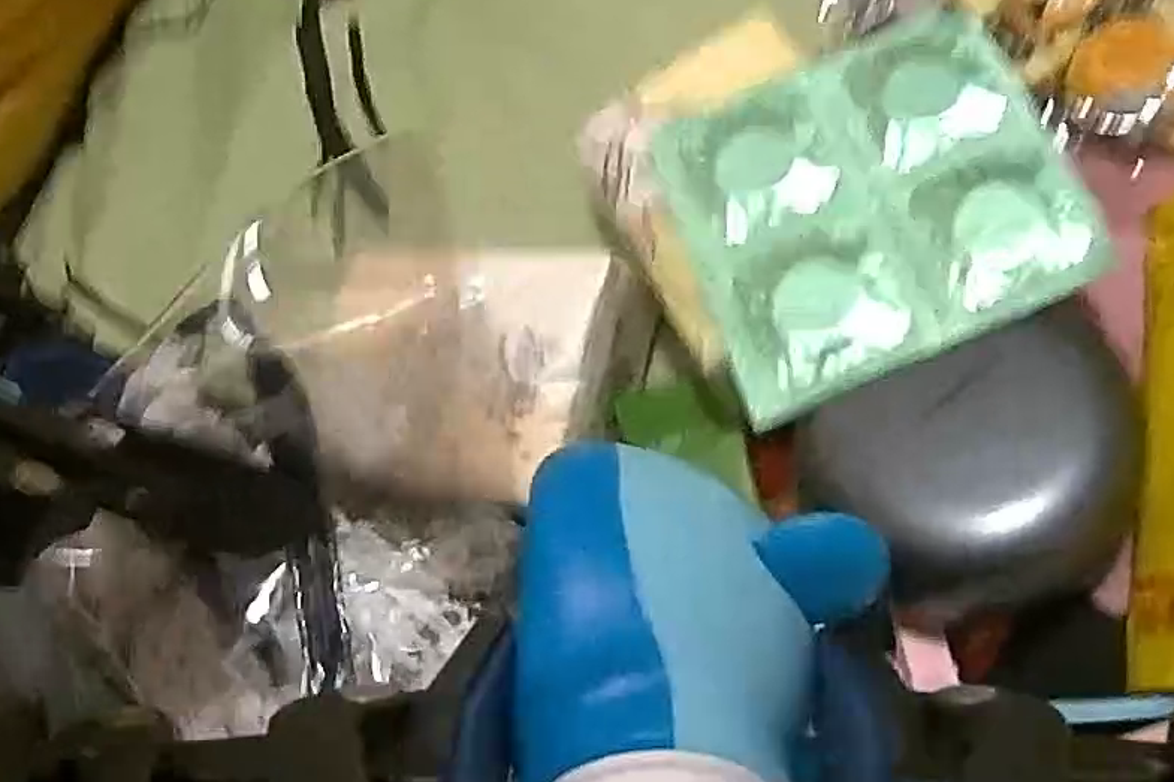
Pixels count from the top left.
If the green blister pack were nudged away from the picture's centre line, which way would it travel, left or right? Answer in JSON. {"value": "right"}
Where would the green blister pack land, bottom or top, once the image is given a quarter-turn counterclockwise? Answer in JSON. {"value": "top"}
